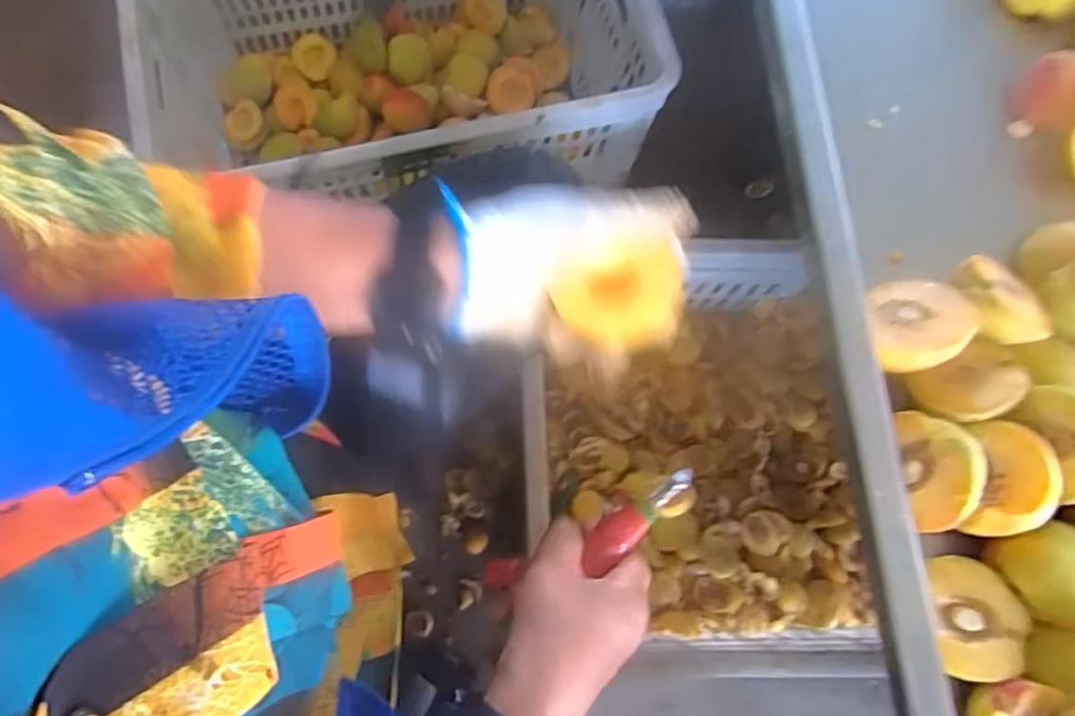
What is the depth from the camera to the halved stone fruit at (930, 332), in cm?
39.7
